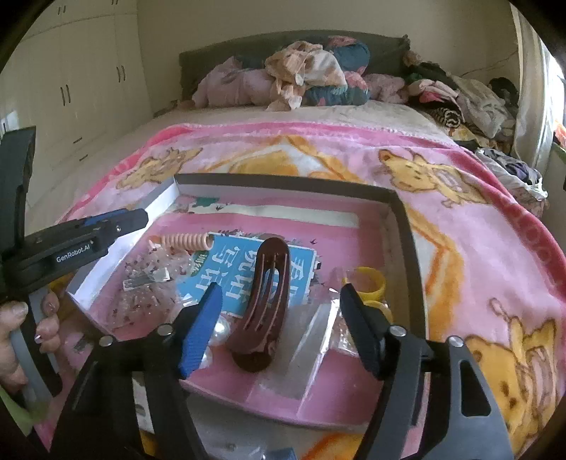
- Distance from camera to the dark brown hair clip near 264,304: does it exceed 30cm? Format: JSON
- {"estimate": false}
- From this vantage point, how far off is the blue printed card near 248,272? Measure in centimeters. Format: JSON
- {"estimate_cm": 18.7}
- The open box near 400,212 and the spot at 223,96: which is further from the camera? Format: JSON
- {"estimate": "spot at 223,96"}
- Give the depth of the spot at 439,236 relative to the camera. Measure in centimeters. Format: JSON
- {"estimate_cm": 20.2}
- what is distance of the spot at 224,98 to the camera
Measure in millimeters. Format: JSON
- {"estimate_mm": 1077}
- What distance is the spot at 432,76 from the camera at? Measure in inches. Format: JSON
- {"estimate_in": 35.7}
